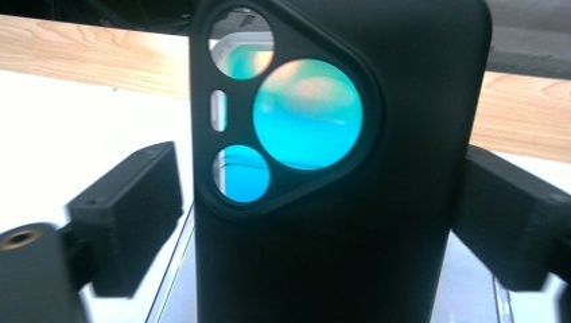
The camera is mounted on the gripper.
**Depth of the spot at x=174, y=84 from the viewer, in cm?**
27.5 cm

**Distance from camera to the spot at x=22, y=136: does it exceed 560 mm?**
no

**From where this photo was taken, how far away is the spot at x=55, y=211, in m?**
0.188 m

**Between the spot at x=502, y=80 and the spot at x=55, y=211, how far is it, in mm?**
351 mm

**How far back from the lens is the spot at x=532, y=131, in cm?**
21.6 cm

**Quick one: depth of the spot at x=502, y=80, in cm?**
24.3 cm

